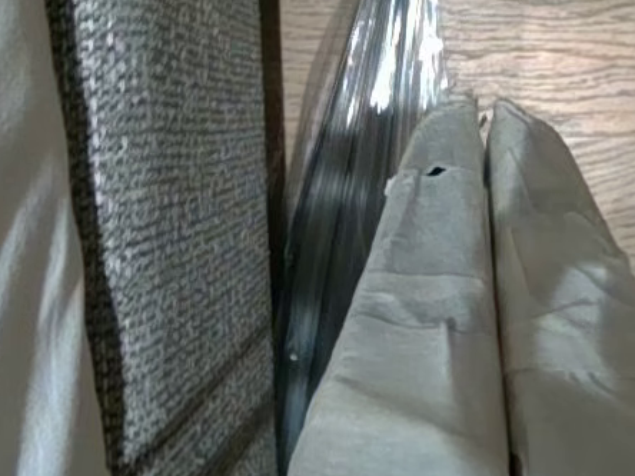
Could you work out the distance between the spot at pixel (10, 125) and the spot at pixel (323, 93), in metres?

0.345 m

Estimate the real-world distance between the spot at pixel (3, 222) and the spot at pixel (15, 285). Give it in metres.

0.014 m

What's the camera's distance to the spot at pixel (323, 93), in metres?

0.542 m

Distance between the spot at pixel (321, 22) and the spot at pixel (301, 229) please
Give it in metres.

0.125 m

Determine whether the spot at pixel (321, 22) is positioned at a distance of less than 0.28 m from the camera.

no

